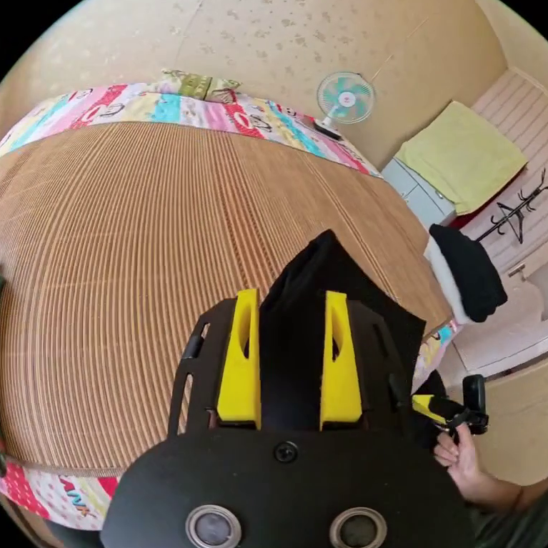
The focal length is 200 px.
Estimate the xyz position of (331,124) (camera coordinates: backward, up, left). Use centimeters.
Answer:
(-148.5, 134.4, -46.4)

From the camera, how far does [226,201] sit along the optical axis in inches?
18.69

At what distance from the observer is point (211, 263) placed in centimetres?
36.1

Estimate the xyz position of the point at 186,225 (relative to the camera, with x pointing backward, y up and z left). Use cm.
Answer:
(-38.9, 10.1, 17.8)

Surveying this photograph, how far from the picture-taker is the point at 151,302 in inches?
10.98

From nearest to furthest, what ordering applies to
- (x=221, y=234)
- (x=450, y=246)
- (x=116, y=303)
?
(x=116, y=303)
(x=221, y=234)
(x=450, y=246)

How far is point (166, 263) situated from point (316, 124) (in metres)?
1.720

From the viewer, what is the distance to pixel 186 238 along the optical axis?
0.370m

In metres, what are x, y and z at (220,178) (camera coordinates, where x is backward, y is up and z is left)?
(-0.519, 0.261, 0.150)

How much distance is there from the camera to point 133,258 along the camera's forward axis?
30.6 centimetres

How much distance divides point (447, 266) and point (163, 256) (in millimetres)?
1117

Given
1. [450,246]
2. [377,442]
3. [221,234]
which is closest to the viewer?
[377,442]

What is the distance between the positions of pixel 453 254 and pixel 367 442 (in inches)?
43.24

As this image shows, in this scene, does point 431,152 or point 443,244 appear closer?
point 443,244

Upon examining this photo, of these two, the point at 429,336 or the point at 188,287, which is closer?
the point at 188,287

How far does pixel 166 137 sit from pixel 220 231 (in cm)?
49.1

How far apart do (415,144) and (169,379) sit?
121.73 inches

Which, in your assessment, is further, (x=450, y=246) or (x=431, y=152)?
(x=431, y=152)

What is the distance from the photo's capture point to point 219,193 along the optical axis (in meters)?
0.481

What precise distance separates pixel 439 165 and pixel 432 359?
245.4 centimetres

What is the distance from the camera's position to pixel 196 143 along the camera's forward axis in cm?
60.0

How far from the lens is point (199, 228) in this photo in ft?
1.302

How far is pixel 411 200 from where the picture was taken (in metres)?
2.058
